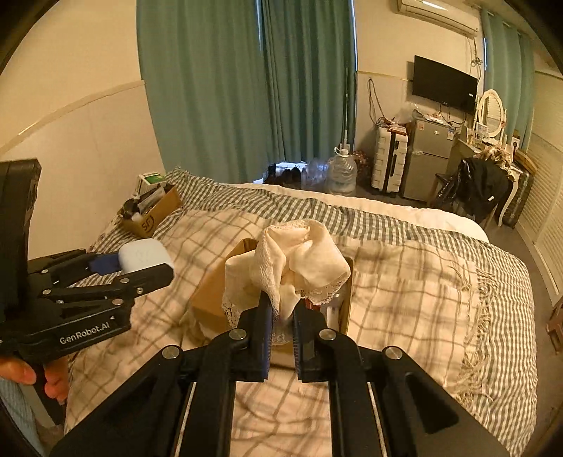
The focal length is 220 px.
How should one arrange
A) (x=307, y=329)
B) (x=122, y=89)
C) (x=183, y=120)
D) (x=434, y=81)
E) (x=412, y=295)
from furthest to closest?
(x=434, y=81) > (x=183, y=120) > (x=122, y=89) > (x=412, y=295) > (x=307, y=329)

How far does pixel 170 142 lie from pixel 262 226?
2.831 ft

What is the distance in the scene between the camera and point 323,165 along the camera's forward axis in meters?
1.97

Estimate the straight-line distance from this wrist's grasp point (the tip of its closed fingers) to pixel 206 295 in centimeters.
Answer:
21.8

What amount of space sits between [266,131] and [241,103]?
579mm

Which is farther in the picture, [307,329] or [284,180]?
[284,180]

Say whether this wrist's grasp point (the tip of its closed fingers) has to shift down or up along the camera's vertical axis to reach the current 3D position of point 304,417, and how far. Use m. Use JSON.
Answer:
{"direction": "down", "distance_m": 0.232}

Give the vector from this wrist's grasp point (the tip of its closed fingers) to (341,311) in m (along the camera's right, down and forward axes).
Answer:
(0.094, 0.084, 0.191)

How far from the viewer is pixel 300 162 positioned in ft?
8.13

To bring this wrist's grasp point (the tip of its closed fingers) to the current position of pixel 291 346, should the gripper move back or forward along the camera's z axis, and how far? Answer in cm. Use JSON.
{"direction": "forward", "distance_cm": 12.6}

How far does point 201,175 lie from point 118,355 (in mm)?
1272

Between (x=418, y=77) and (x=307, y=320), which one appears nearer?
(x=307, y=320)

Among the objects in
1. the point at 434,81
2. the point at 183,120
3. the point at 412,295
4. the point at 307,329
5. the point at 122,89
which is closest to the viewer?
the point at 307,329

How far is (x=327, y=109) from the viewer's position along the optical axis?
6.411 ft

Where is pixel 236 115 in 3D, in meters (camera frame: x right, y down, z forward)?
(-0.370, -0.999, 1.594)

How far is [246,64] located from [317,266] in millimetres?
2082

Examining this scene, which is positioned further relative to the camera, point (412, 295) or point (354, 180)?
point (354, 180)

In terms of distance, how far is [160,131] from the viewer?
907 millimetres

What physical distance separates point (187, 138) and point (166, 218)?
28.08 inches

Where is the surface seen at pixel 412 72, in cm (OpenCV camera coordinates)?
(128.2, -158.9, 137.3)

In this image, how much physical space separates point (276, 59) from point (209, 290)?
228.7cm

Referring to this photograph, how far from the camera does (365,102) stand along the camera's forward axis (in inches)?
70.30

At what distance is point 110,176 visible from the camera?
0.66m

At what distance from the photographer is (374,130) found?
1.93 meters

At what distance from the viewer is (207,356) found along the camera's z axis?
0.204 feet

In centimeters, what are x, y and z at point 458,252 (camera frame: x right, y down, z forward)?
(45.7, 4.5, 41.9)

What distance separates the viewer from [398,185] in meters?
1.79
